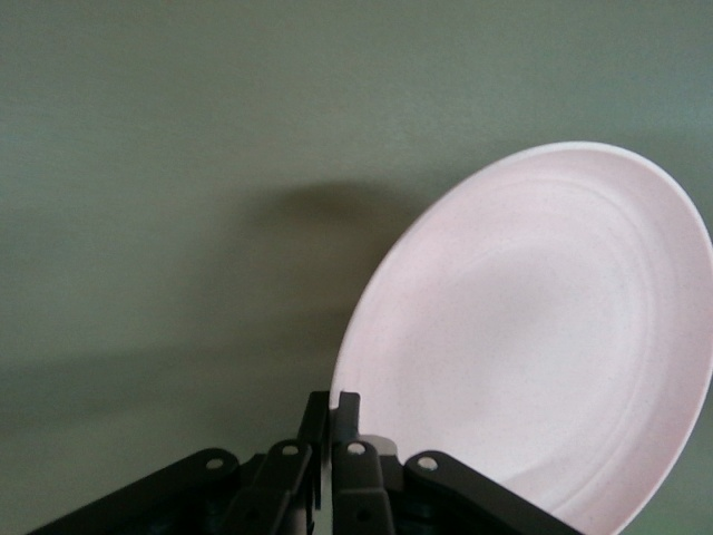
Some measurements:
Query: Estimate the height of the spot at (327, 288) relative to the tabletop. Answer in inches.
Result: About 0.0 inches
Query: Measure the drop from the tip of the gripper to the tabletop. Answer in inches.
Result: About 4.3 inches
